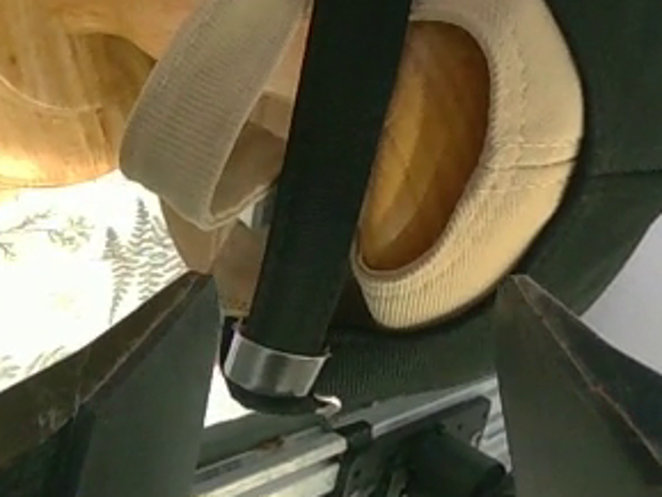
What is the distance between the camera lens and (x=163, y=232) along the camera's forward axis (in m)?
0.422

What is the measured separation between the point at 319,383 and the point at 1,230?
0.207 m

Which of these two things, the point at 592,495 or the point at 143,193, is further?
the point at 143,193

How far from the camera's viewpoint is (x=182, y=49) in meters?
0.140

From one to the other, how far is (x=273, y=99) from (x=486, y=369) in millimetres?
92

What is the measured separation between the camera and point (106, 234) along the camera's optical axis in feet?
1.303

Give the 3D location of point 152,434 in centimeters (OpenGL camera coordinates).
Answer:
(-2.1, -2.2, -11.1)

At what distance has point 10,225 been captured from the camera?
14.06 inches

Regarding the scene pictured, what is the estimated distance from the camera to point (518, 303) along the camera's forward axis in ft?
0.434

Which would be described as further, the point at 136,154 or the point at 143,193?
the point at 143,193

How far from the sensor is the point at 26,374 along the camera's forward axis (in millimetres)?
391

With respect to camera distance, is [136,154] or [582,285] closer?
[136,154]

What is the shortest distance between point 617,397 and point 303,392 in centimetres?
10.9

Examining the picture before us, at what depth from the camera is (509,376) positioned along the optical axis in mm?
139

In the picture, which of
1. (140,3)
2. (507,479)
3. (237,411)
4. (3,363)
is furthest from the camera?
(507,479)

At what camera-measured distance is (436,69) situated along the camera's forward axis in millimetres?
164

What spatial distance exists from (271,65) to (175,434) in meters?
0.061

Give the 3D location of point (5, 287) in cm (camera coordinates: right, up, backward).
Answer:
(-13.1, -1.5, -36.7)

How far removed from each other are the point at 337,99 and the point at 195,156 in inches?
1.15

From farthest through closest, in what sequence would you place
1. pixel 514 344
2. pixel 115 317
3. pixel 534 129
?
pixel 115 317
pixel 534 129
pixel 514 344

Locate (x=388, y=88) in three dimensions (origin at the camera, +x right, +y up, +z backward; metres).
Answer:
(0.010, 0.029, -0.158)

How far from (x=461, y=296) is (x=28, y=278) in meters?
0.244

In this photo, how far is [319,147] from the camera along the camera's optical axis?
0.160 meters
